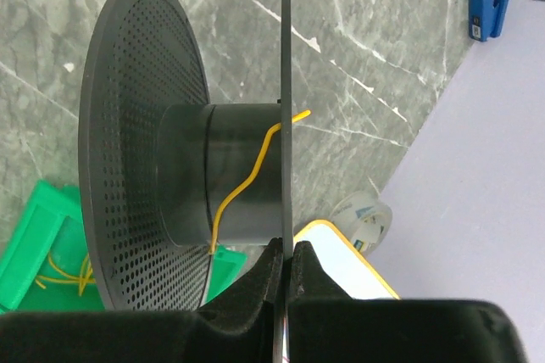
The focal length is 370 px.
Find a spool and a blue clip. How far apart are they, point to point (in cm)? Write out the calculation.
Spool: at (361, 216), depth ≈ 55.0 cm
Blue clip: at (488, 20), depth ≈ 52.0 cm
Gap in the image plane ≈ 33.2 cm
Depth gap = 55.0 - 52.0 = 3.0 cm
Distance = sqrt(gap in the image plane^2 + depth gap^2) = sqrt(33.2^2 + 3.0^2) = 33.3 cm
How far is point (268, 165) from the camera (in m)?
0.176
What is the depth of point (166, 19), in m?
0.181
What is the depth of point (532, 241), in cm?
49.5
